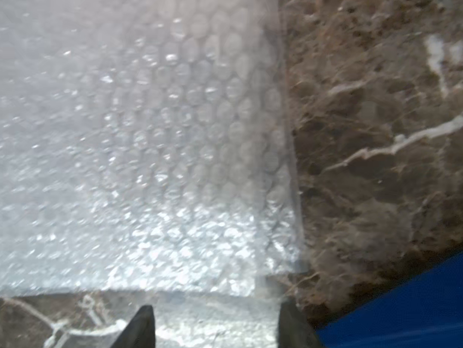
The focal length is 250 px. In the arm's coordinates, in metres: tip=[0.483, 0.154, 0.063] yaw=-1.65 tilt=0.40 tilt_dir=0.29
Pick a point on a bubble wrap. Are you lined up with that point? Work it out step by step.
Bubble wrap: pixel (77, 146)
Where the gripper would land: (230, 263)
Error right in the image: about -0.089 m
Error up in the image: about 0.060 m
Image right, in the arm's axes = (cos(yaw), sin(yaw)) = (cos(-1.65), sin(-1.65)) = (-0.079, -0.997)
Image up, in the arm's axes = (-sin(yaw), cos(yaw)) = (0.997, -0.079)
Move = error right * image right + error up * image up = -0.089 * (-0.079, -0.997) + 0.060 * (0.997, -0.079) = (0.067, 0.084) m
Goal = tip + move = (0.483, 0.154) + (0.067, 0.084) = (0.550, 0.238) m
Distance to move = sqrt(0.067^2 + 0.084^2) = 0.107 m
Lined up (within 0.02 m)? 0.107 >= 0.02, so no
